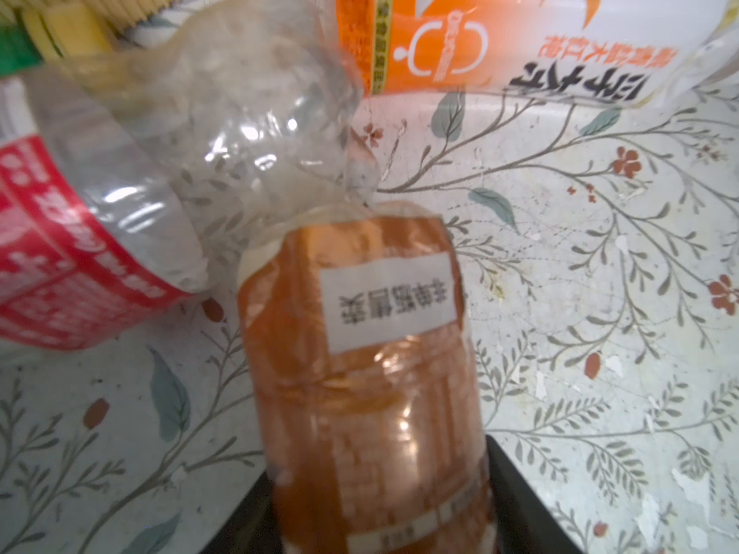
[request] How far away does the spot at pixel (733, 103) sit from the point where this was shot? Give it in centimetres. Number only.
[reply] 15.5
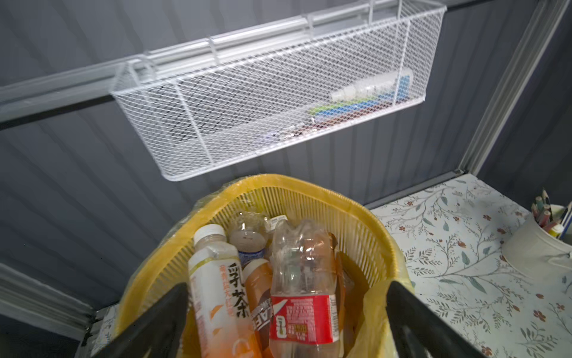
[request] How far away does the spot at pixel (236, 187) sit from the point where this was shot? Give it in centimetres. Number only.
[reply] 31.1
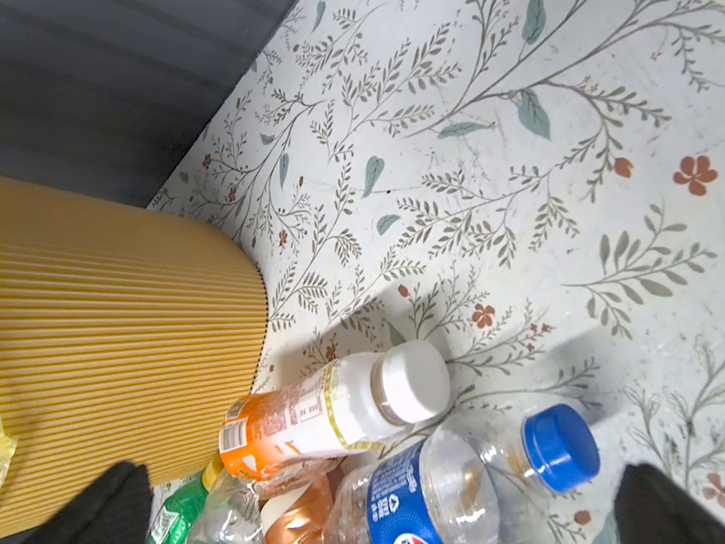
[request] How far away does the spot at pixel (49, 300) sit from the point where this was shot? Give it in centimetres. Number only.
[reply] 32.4
